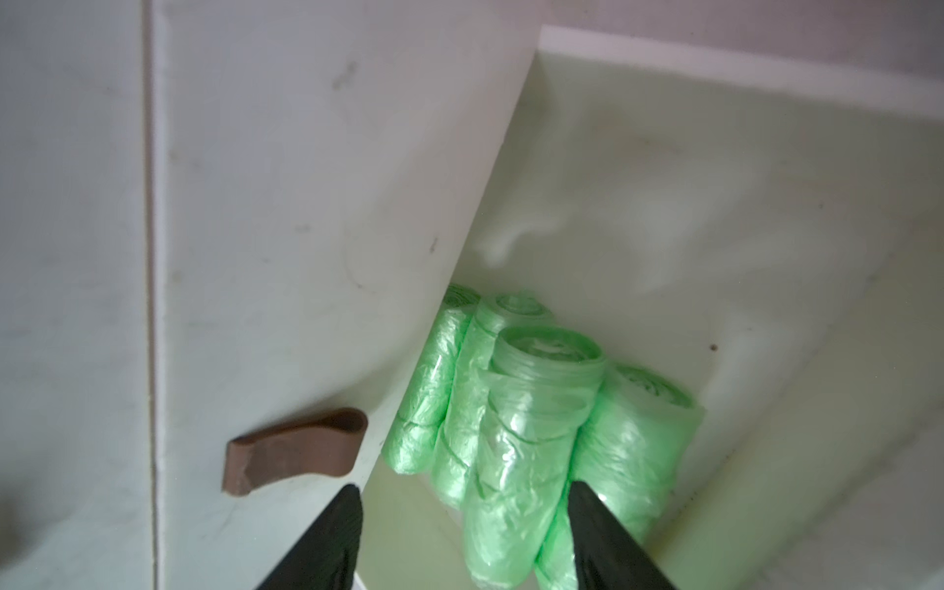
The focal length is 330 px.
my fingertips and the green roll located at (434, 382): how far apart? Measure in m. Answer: Around 0.062 m.
